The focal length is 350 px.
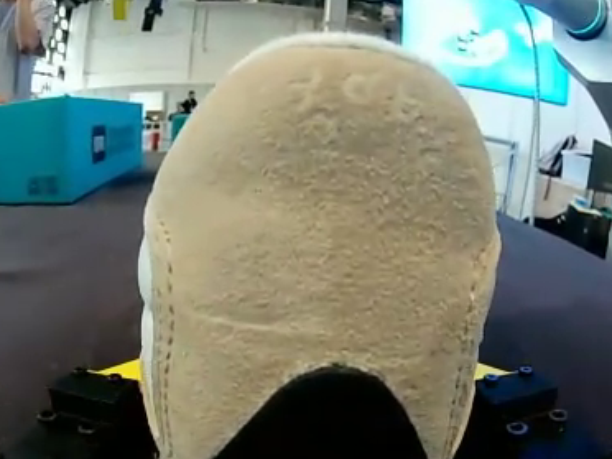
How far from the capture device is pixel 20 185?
347 mm

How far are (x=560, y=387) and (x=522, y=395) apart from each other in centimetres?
11.0

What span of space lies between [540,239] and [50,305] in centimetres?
51.4

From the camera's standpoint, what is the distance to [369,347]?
56 mm

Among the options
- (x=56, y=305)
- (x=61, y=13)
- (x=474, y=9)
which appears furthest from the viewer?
(x=61, y=13)

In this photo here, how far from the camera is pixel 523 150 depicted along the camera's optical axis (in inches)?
108.52

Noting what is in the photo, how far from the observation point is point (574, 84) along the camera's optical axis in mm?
2139

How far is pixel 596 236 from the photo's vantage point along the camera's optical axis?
1.76 m

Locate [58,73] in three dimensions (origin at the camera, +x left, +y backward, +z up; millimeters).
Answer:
(4925, -5105, 3075)

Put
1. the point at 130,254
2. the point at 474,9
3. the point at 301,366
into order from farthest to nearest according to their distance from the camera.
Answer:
the point at 474,9
the point at 130,254
the point at 301,366

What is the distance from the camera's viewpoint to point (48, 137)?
33.9 centimetres

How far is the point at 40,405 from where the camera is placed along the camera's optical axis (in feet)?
0.32

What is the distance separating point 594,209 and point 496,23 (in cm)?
148.3

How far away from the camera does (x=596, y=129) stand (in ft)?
6.65

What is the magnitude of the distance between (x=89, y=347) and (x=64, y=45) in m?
7.82

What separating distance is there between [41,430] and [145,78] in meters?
7.10

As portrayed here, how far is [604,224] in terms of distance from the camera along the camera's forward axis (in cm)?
171.0

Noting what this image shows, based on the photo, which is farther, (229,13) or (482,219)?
(229,13)

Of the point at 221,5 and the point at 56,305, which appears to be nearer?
the point at 56,305

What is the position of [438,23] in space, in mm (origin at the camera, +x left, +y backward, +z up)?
(-763, -1641, 1175)

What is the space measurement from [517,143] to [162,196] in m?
3.52

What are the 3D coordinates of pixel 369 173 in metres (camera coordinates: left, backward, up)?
(-0.011, -0.057, 0.009)
